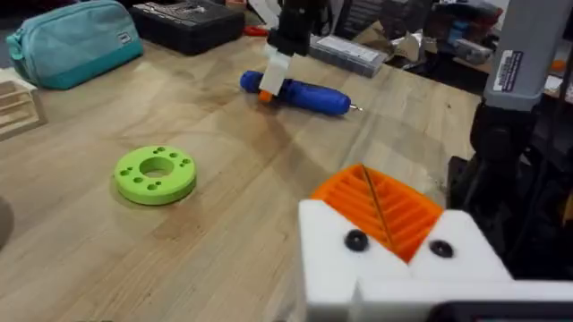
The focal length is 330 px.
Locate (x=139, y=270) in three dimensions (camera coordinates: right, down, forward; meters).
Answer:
(-0.131, 0.097, 0.296)

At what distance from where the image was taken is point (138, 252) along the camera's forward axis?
12.22 inches

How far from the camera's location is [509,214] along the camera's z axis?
0.441 metres

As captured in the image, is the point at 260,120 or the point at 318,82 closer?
the point at 260,120

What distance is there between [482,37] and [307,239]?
86.62 inches

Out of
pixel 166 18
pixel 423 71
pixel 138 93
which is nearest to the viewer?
pixel 138 93

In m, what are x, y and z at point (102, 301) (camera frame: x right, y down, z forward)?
(-0.150, 0.114, 0.269)

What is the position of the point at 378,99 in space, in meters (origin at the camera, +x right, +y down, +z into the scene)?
(0.205, -0.140, 0.708)

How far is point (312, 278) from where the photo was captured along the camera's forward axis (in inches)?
3.81

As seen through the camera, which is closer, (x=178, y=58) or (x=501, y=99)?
(x=501, y=99)

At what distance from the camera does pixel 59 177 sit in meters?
0.366

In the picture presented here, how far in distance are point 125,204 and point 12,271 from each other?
10.8cm

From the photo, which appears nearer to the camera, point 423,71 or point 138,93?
point 138,93

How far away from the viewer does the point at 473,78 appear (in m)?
1.784

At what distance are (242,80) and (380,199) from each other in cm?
50.0

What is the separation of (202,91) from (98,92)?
6.51 inches

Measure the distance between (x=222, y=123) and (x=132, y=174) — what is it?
0.612 feet

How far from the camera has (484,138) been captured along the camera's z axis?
0.398m

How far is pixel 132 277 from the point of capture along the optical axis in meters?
0.289

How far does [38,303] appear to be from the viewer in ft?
0.848

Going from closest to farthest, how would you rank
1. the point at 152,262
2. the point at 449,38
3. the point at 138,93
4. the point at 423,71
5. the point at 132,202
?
1. the point at 152,262
2. the point at 132,202
3. the point at 138,93
4. the point at 423,71
5. the point at 449,38

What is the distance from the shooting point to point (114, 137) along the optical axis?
43.9 centimetres

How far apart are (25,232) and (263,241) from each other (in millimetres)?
226
